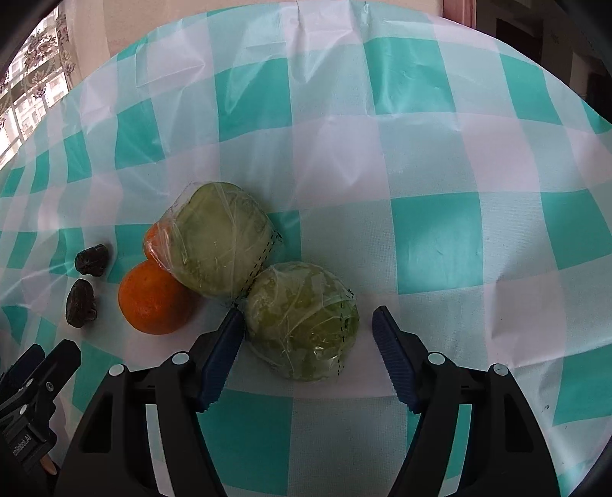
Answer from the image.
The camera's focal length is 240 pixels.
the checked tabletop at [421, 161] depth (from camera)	121 millimetres.
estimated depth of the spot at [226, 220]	112 millimetres.
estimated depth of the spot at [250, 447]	83 millimetres.
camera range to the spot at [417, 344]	82 millimetres.
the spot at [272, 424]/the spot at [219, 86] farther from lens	The spot at [219, 86].
